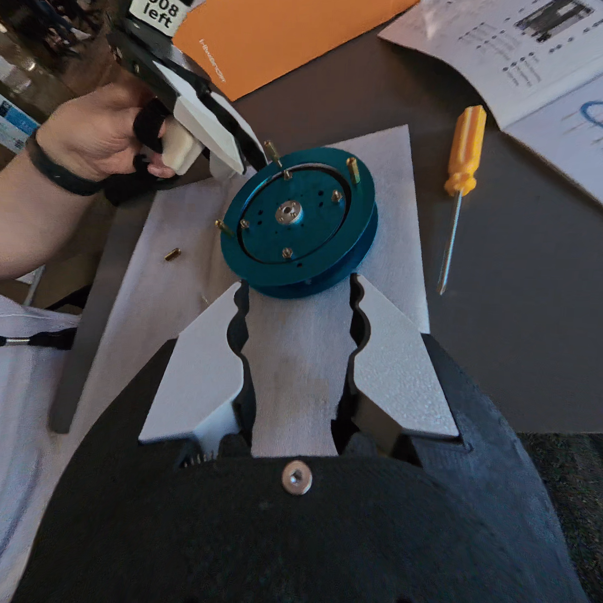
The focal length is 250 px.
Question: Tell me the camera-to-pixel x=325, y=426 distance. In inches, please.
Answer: 5.7

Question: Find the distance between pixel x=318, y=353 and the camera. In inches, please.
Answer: 6.4

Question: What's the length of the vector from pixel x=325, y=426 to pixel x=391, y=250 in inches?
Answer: 4.7

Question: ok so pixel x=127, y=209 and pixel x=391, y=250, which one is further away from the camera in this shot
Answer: pixel x=127, y=209

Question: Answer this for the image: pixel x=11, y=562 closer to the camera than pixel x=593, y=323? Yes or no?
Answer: no

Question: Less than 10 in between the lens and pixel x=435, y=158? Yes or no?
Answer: yes

